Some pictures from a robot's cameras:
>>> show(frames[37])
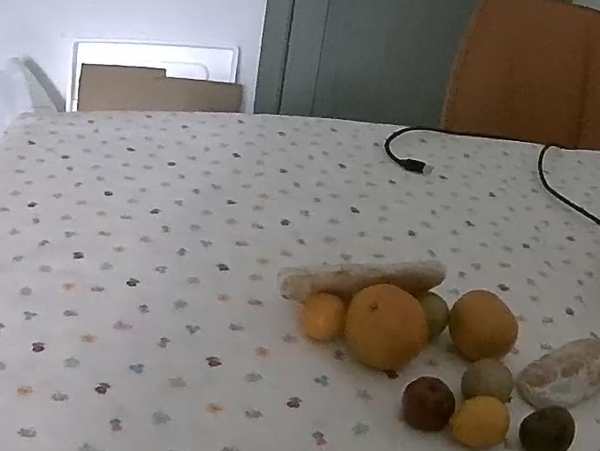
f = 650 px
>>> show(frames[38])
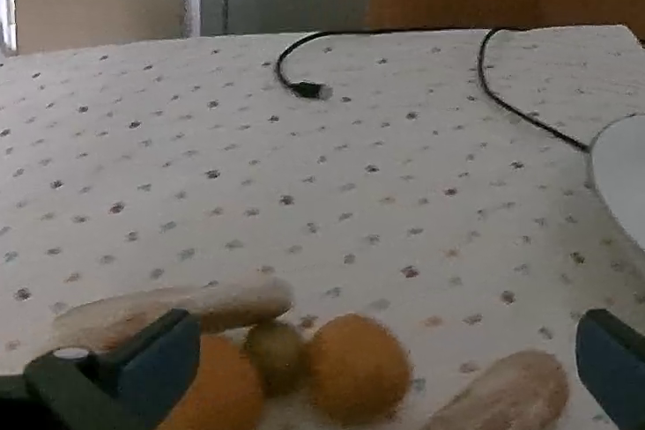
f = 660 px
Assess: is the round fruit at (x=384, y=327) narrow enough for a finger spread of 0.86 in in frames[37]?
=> No
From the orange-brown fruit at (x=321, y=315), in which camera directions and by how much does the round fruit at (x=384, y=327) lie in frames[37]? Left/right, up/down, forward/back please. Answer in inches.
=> 1.2 in right, 0.2 in down, 0.7 in back
